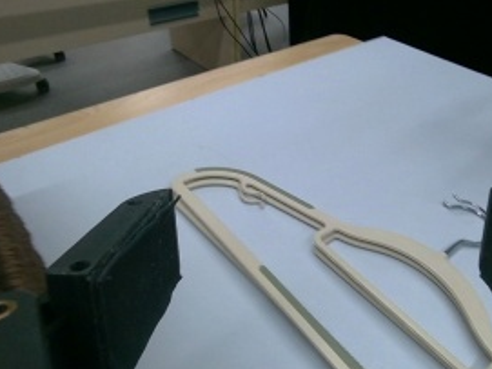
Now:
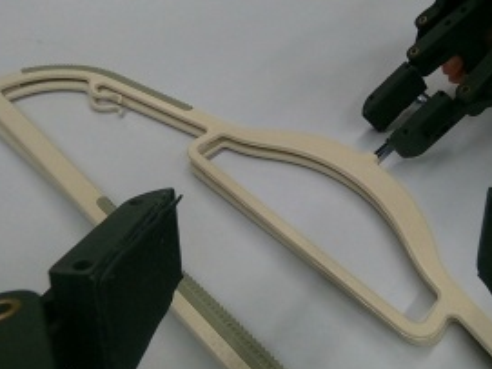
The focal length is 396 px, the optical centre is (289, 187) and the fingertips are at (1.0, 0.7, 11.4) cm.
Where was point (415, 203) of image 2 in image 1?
[475, 291]
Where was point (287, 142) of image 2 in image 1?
[380, 238]
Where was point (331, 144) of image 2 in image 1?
[412, 242]
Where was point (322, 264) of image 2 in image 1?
[410, 327]
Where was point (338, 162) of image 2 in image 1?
[417, 255]
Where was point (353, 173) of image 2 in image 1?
[428, 264]
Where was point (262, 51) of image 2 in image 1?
[359, 166]
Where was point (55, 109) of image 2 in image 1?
[217, 198]
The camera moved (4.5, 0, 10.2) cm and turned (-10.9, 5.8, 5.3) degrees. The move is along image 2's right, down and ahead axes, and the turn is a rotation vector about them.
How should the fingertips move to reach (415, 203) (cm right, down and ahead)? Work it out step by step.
Same point in image 1: (475, 291)
Lens distortion: small, but the shift is too small to rely on once the turn is undone
Depth by eye ≈ 20.8 cm
Right of the camera = (x - centre x) * depth / focal length = (415 - 289) * 20.8 / 396 = 6.6 cm
Down from the camera = (y - centre y) * depth / focal length = (203 - 187) * 20.8 / 396 = 0.8 cm
From the fingertips = (right, down, depth) - fingertips = (6.6, 0.8, 20.8) - (1.0, 0.7, 11.4) = (5.6, 0.1, 9.4) cm
Between the fingers? no
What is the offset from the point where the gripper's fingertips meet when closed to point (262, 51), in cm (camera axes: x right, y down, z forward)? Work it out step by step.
Same point in image 1: (359, 166)
Lens distortion: small
Corrected for the turn = (359, 166) rotated by (10.9, -5.8, -5.3) degrees = (314, 85)
Parallax in x = 314 - 262 = 52 px
Pixels from centre = 314 - 289 = 25 px
Depth = (focal length * move right - pixels from centre * move ahead) / parallax = (396 * 4.5 - 25 * 10.2) / 52 = (1782 - 255) / 52 = 1527 / 52 = 29.4 cm
Right of the camera = (x - centre x) * depth / focal length = (262 - 289) * 29.4 / 396 = -2.0 cm
Down from the camera = (y - centre y) * depth / focal length = (51 - 187) * 29.4 / 396 = -10.1 cm
From the fingertips = (right, down, depth) - fingertips = (-2.0, -10.1, 29.4) - (1.0, 0.7, 11.4) = (-3.0, -10.8, 18.0) cm
Between the fingers? no
